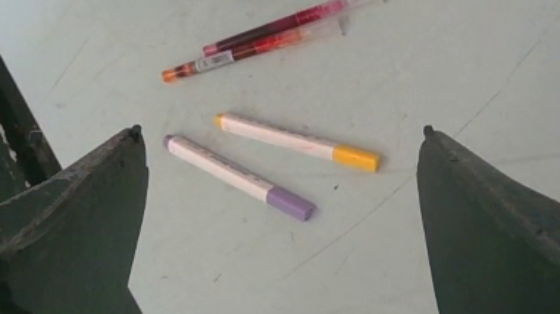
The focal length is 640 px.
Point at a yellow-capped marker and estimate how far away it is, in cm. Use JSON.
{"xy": [344, 154], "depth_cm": 42.7}
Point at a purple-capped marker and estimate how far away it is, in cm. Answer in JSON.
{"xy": [271, 194], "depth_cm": 43.0}
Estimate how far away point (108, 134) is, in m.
0.49
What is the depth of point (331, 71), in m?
0.46
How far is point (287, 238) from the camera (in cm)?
42.6
